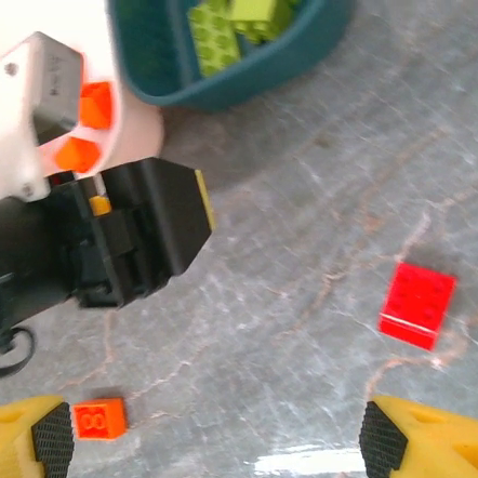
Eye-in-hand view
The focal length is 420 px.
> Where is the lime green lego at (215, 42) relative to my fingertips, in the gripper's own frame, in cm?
Right 0.1 cm, then up 7.8 cm, then forward 28.6 cm
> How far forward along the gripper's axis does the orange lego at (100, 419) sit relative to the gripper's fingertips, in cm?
21.1 cm
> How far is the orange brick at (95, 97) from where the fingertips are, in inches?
13.5 in
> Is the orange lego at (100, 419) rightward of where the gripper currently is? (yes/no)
No
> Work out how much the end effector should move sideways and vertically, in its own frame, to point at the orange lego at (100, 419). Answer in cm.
Left 10.5 cm, then down 22.9 cm
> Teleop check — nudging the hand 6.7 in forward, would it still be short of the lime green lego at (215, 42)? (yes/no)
Yes
